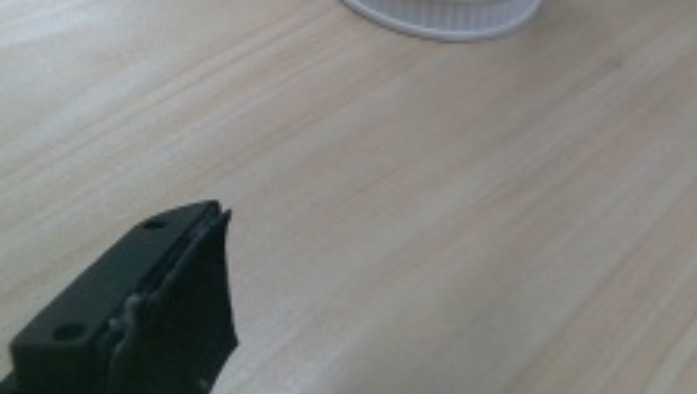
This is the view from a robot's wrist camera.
- estimated depth of pixel x=182, y=167: 17.2 centimeters
- measured depth of pixel x=436, y=182: 17.7 centimeters
- camera range to pixel x=304, y=329: 14.9 centimeters
- spatial distance pixel x=101, y=314 to pixel x=614, y=361: 11.9 centimeters
